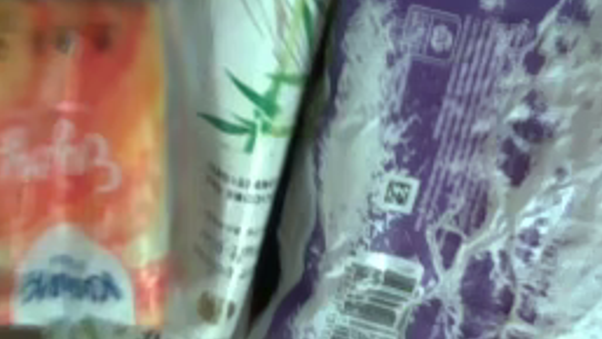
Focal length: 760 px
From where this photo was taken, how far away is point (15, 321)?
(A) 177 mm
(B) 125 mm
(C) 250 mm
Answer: (A) 177 mm
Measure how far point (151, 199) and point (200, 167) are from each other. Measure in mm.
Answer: 15 mm
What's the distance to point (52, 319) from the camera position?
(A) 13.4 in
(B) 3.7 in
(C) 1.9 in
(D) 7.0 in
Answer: (D) 7.0 in
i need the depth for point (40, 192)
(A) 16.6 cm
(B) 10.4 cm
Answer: (A) 16.6 cm
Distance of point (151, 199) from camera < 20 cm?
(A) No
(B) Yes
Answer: (B) Yes
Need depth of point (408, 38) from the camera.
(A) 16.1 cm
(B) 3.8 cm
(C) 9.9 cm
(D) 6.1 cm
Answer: (A) 16.1 cm
